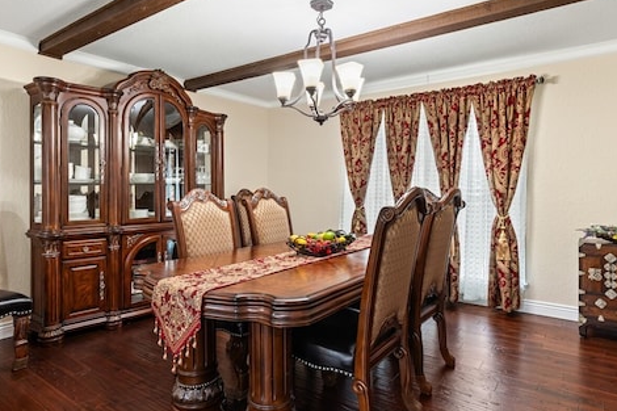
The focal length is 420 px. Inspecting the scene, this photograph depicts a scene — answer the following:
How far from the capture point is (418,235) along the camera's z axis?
1985 millimetres

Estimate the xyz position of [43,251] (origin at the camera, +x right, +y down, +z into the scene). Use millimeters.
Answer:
(-1971, 340, 3106)

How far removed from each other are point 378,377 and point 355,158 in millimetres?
2622

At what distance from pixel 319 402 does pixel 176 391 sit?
752 millimetres

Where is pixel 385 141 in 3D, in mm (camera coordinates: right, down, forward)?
(828, -698, 4508)

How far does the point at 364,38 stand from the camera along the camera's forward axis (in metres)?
3.15

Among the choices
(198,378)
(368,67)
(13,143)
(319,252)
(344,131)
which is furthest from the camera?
(344,131)

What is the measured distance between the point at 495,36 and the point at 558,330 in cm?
239

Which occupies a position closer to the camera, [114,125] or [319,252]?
[319,252]

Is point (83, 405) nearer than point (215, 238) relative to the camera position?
Yes

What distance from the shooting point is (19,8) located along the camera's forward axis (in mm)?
2687

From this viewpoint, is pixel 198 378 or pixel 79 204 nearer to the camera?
pixel 198 378

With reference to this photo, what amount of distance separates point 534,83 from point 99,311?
4.15 meters

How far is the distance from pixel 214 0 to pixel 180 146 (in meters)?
1.70

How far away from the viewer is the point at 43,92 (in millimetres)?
3064

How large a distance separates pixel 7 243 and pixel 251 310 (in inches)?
104

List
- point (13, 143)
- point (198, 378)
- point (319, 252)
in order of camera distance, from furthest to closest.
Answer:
point (13, 143), point (319, 252), point (198, 378)

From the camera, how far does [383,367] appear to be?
107 inches

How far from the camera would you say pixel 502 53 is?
142 inches

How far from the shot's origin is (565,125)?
3.62 meters

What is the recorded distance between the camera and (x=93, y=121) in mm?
3394

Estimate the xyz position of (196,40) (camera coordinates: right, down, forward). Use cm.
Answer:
(-90, -132, 330)

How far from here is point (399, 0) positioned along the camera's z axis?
8.46ft
